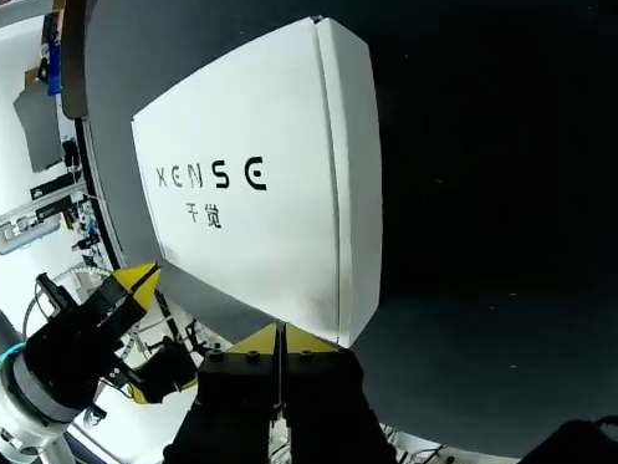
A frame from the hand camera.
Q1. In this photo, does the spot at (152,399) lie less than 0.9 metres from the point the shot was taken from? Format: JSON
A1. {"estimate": false}

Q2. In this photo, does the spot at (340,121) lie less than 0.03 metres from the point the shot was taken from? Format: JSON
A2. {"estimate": false}

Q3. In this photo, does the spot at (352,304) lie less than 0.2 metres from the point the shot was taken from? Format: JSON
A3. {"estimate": true}

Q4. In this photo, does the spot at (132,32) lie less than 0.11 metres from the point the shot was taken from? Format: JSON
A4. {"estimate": false}

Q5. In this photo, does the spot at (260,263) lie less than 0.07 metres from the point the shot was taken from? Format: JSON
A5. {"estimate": false}

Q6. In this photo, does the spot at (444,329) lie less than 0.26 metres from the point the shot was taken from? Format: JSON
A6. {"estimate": true}

